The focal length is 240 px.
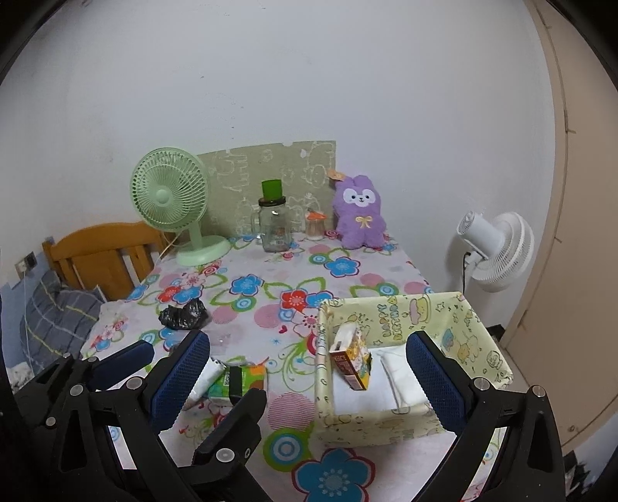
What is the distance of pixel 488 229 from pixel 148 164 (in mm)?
951

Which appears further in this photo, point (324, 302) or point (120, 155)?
point (120, 155)

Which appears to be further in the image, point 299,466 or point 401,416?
point 299,466

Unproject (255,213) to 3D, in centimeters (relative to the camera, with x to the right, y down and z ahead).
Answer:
(-16.3, -16.2, 73.2)

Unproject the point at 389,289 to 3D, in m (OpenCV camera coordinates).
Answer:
(0.167, 0.050, 0.460)

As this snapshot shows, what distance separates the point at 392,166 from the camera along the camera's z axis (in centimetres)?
66.5

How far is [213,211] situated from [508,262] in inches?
36.96

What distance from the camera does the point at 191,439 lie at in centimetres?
20.7

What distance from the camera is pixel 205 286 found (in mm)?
510

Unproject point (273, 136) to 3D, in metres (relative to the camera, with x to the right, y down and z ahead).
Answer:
(-0.098, -0.375, 0.619)

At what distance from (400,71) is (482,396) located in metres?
0.82

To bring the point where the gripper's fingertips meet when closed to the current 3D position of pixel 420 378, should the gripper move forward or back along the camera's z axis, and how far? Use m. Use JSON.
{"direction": "back", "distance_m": 0.039}

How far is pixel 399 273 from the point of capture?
50.8 cm

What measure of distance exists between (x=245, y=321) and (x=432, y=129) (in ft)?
2.52

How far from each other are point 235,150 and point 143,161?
28.8 centimetres

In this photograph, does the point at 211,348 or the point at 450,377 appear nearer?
the point at 450,377

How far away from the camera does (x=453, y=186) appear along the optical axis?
2.258 feet

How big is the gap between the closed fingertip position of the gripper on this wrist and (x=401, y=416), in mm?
113

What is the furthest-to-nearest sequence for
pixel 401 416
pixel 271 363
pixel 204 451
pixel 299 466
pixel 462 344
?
pixel 271 363 > pixel 462 344 > pixel 299 466 > pixel 401 416 > pixel 204 451

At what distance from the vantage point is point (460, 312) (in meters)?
0.26

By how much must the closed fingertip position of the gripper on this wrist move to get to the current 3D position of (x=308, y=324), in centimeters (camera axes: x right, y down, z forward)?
(0.0, 6.3, 26.3)

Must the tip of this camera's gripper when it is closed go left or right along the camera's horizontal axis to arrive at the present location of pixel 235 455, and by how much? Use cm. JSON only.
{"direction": "left", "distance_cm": 2.7}

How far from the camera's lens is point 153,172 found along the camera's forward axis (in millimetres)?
431

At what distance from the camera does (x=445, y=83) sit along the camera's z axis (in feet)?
1.69

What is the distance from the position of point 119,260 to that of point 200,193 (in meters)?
0.61

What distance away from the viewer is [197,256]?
23.96 inches

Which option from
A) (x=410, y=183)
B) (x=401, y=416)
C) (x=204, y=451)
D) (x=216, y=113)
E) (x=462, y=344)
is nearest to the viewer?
(x=204, y=451)
